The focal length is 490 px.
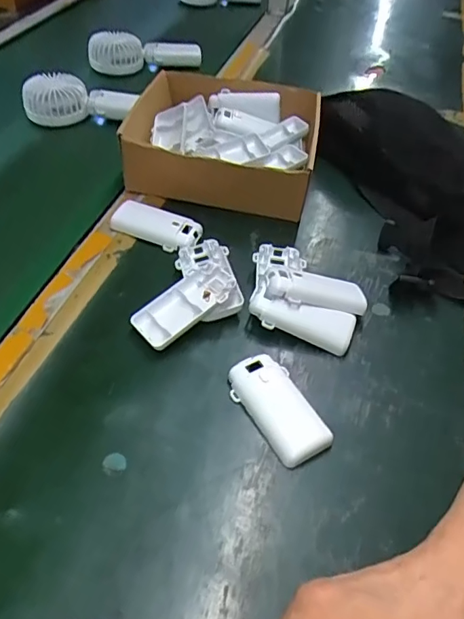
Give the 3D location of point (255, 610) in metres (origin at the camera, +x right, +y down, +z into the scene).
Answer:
(0.014, 0.179, 0.291)

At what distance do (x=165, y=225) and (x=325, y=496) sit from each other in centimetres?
31.2

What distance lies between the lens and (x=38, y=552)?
0.31m

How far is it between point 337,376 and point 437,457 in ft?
0.32

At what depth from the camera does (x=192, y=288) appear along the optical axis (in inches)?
17.72

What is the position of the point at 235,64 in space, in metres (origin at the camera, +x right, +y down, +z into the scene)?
(0.006, -0.484, 0.967)

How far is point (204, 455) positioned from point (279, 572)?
0.09 metres

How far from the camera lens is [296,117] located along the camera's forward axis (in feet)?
2.02

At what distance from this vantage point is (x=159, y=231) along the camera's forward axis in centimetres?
51.3

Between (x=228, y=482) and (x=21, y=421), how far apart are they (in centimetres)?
16.2

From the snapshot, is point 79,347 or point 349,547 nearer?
point 349,547

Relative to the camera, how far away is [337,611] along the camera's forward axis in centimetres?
20.4

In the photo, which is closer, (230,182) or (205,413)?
(205,413)

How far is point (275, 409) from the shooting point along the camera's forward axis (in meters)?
0.38

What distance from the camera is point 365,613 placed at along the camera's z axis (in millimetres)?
201

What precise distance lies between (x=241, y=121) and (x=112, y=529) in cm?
50.4

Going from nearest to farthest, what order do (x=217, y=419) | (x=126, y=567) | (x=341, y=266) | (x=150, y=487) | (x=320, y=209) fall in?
(x=126, y=567) → (x=150, y=487) → (x=217, y=419) → (x=341, y=266) → (x=320, y=209)

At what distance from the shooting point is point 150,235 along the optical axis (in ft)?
1.68

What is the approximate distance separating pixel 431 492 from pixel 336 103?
1.665 ft

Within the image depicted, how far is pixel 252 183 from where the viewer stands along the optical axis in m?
0.53

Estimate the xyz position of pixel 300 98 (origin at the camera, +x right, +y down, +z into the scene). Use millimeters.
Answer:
(87, -270, 624)

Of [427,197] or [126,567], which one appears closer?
[126,567]

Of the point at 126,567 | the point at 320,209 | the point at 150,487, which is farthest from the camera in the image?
the point at 320,209
